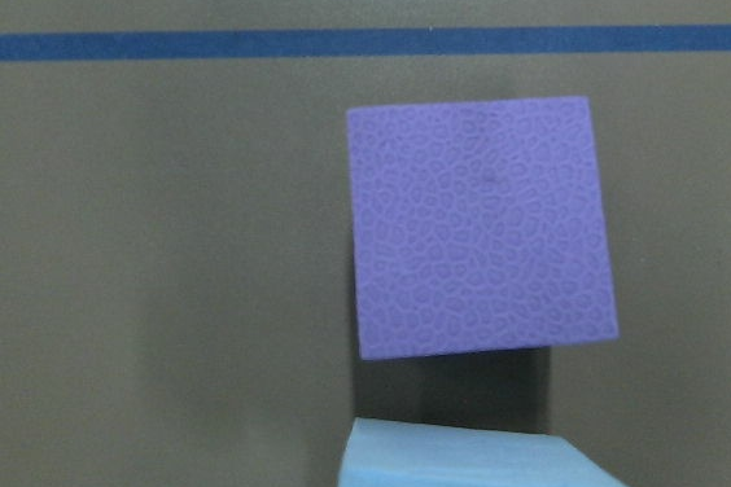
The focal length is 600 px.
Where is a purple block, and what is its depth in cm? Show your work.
Position in the image: (482, 244)
Opposite edges: (354, 234), (603, 216)
Size in pixels = sqrt((603 - 354)**2 + (234 - 216)**2) = 250 px
Actual size ~ 6.0 cm
Distance = focal length * actual size / size in pixels = 600 * 6.0 / 250 = 14.4 cm
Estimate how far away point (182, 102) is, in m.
0.20
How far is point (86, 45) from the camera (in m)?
0.21
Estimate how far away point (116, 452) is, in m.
0.19
